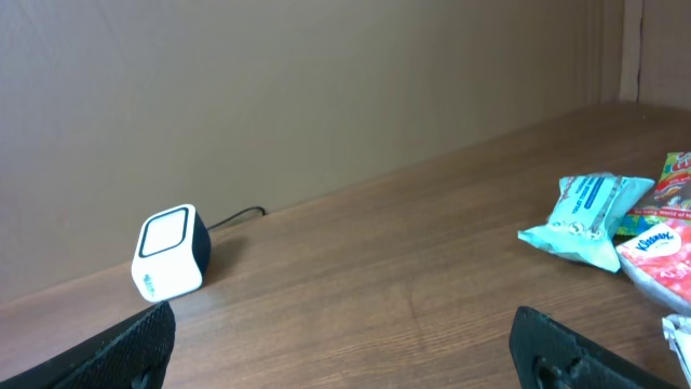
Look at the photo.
Input: How far must the arm move sideways so the gripper is aligned with the teal wipes packet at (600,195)?
Output: 24.4 cm right.
Input: Going 40 cm along the direction the fingers point: short of the teal wipes packet still? Answer yes or no.
Output: No.
